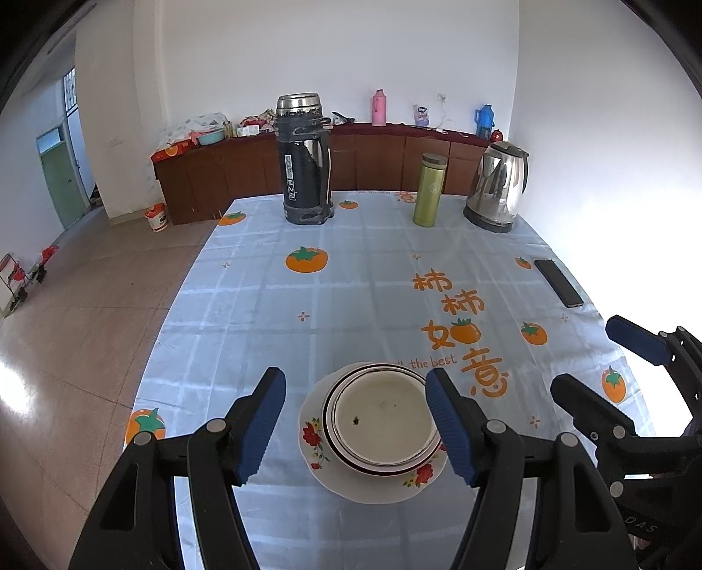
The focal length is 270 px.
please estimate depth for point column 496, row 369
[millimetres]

Around 375 mm.

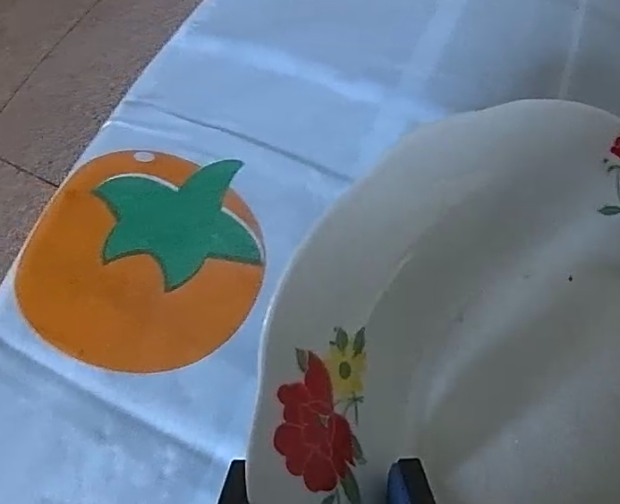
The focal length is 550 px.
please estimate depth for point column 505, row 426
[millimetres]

Around 138 mm.

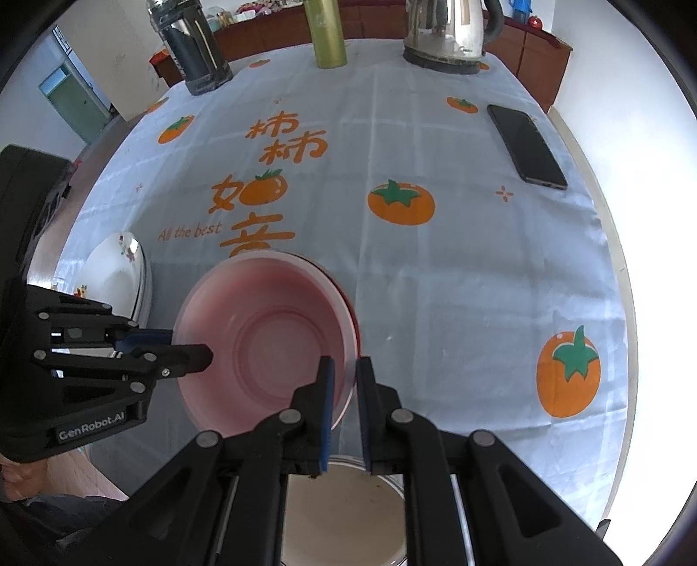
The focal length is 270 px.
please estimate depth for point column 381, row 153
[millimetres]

Around 266 mm.

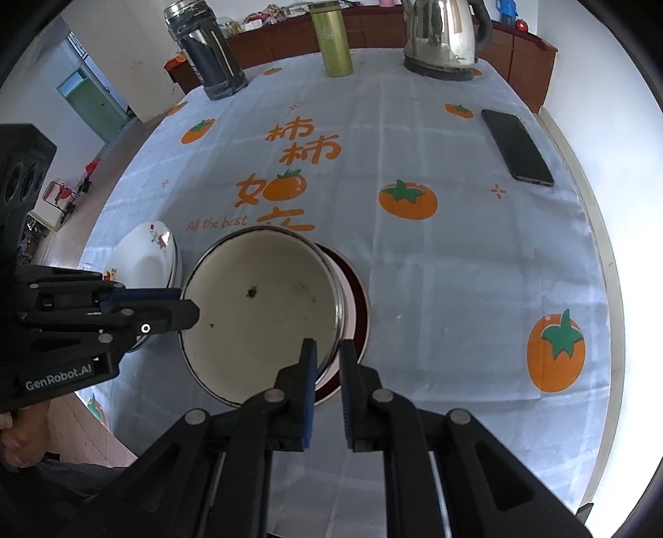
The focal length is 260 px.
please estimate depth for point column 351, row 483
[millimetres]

Around 168 mm.

